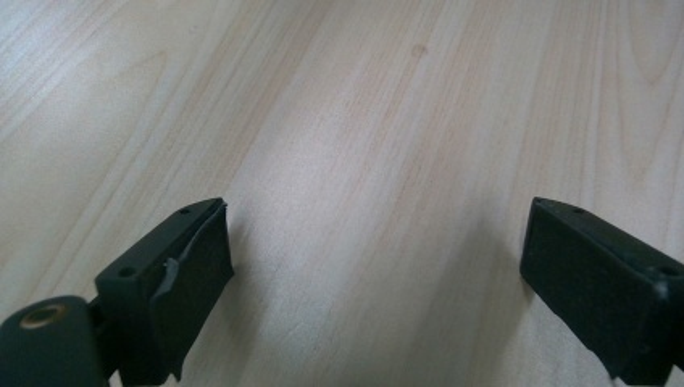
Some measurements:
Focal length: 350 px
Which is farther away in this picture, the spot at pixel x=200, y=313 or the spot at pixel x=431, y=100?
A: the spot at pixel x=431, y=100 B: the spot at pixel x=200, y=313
A

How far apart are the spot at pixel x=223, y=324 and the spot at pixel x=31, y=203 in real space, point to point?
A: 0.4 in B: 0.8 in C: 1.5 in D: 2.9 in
D

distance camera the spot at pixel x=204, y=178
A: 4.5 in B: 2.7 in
A

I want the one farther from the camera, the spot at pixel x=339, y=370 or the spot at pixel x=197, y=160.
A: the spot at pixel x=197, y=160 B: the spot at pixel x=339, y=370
A

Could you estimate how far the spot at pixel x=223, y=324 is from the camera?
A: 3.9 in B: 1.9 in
A

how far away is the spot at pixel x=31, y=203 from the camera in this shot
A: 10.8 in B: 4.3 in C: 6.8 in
B

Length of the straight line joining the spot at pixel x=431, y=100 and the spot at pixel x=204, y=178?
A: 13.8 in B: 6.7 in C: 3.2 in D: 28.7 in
C

